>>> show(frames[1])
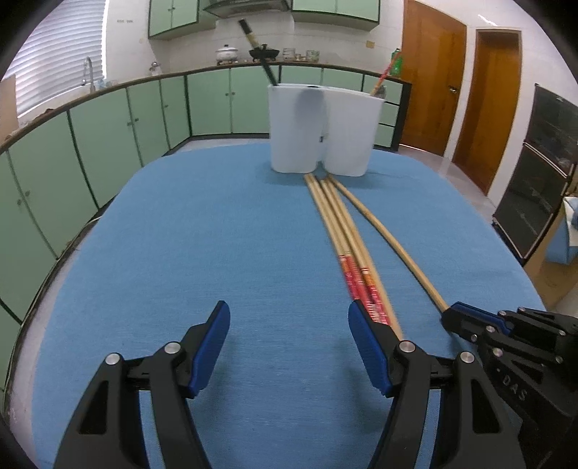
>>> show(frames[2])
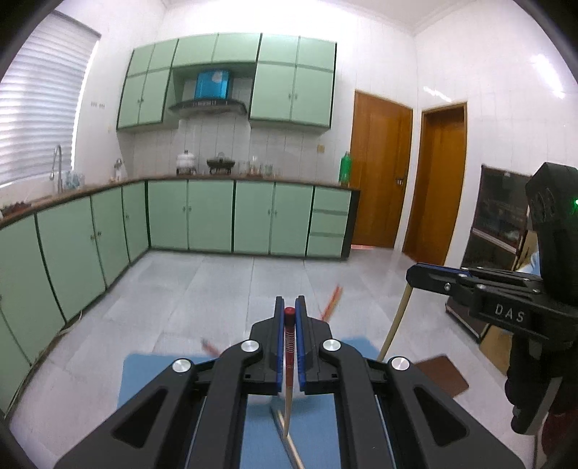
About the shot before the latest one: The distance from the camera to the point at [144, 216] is 22.1 centimeters.
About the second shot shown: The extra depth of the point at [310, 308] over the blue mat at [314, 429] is 121.5 centimeters.
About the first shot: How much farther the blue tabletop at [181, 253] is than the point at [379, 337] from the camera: 10.1 centimeters.
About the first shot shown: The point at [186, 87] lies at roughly 160.2 centimeters from the camera.
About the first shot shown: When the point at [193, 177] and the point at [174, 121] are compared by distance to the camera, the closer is the point at [193, 177].
